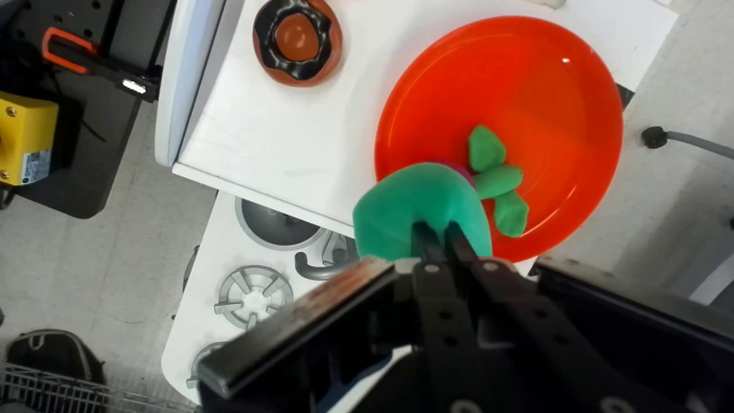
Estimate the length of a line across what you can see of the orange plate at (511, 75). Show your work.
True size ~ 17.8 cm
Opposite edges: (410, 65), (605, 190)
Apparent size = sqrt((605 - 410)**2 + (190 - 65)**2) = 232 px
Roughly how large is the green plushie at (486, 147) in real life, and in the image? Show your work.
True size ~ 3.1 cm
Opposite edges: (486, 127), (487, 169)
Apparent size = sqrt((487 - 486)**2 + (169 - 127)**2) = 42 px
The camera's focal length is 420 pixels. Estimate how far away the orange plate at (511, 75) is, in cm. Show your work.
Distance from the camera = focal length * true size / apparent size = 420 * 17.8 / 232 = 32.2 cm
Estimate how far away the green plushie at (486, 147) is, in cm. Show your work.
Distance from the camera = focal length * true size / apparent size = 420 * 3.1 / 42 = 31.0 cm
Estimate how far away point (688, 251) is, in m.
1.34
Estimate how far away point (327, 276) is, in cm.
59.0
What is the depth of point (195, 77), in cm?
28.7
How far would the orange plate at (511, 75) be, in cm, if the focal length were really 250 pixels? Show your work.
Distance from the camera = focal length * true size / apparent size = 250 * 17.8 / 232 = 19.2 cm
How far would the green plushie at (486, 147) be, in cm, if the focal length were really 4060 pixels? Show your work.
Distance from the camera = focal length * true size / apparent size = 4060 * 3.1 / 42 = 299.7 cm
